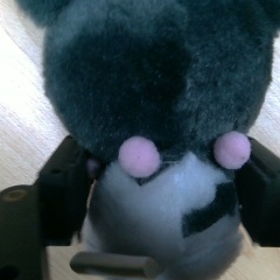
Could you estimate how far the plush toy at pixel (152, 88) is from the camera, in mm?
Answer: approximately 73 mm
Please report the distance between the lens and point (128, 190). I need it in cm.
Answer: approximately 7.6 cm
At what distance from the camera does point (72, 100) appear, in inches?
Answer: approximately 3.1 in
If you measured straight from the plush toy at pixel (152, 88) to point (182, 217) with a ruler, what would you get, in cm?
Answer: approximately 3.8 cm
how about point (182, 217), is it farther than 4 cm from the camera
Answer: yes
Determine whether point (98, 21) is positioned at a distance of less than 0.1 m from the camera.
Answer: yes
